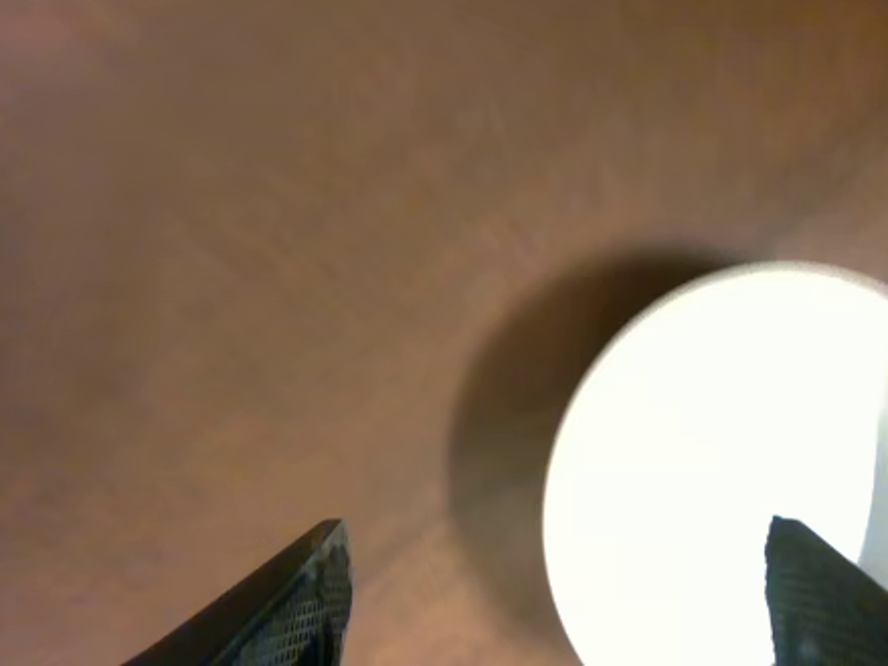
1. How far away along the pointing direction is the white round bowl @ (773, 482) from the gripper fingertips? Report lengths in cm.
18.1
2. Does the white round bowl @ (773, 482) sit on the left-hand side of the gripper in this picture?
no
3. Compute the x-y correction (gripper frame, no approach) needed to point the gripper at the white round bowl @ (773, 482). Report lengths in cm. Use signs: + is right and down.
10.8, 13.1
